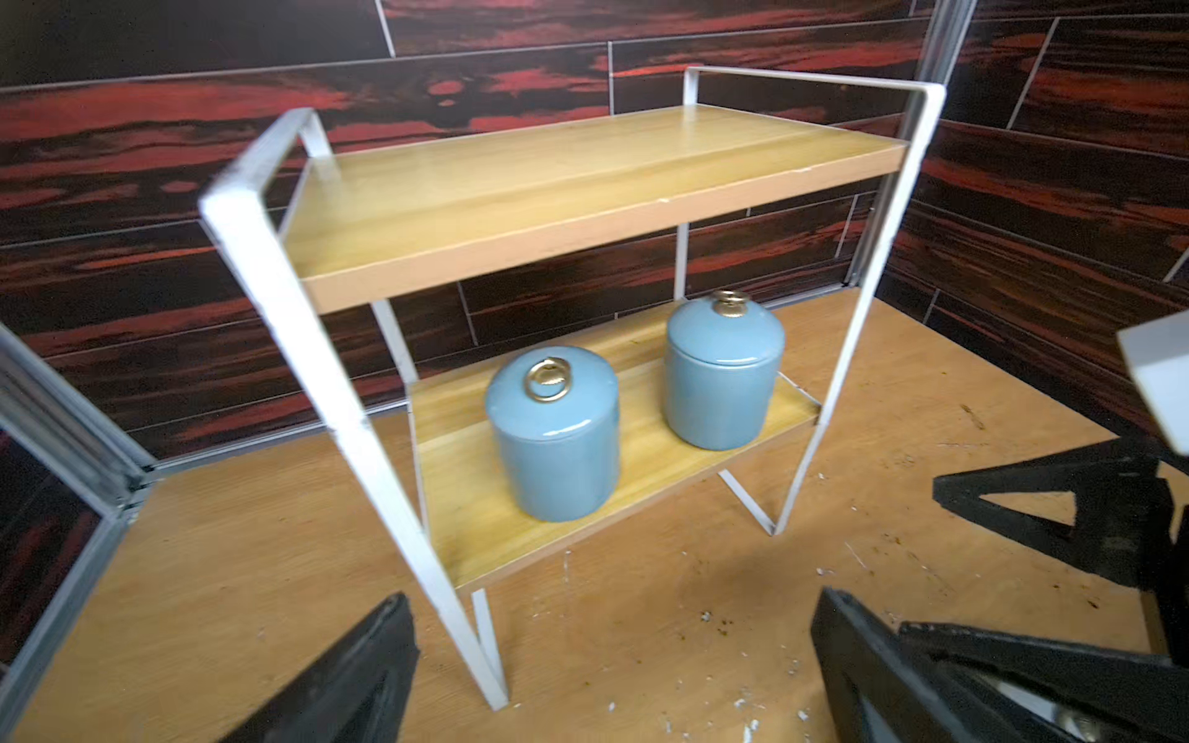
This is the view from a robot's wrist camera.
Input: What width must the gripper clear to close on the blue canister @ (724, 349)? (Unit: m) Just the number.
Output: 0.068
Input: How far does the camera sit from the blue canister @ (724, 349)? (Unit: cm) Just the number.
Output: 24.6
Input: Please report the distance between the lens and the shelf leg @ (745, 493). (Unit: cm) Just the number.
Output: 45.4
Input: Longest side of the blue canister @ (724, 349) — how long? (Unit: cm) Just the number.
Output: 10.0
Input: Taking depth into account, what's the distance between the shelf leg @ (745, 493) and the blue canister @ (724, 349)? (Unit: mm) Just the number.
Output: 260
